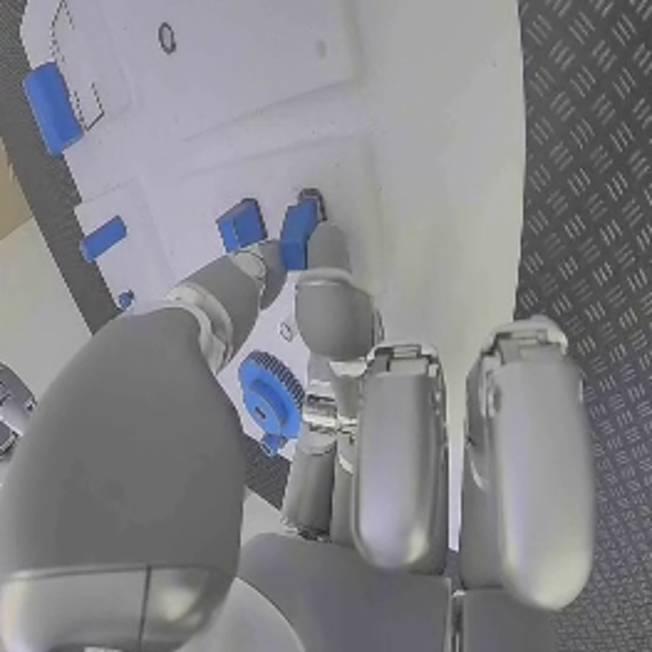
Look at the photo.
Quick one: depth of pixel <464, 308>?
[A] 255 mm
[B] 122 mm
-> B
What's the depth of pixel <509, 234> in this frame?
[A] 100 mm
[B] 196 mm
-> A
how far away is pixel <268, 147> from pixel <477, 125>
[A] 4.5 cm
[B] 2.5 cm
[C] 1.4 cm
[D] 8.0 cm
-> D
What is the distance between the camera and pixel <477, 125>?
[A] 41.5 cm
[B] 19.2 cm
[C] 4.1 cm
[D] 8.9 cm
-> D
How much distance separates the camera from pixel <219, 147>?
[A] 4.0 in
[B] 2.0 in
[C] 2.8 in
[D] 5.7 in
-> D
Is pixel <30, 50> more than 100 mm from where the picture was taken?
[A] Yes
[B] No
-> A
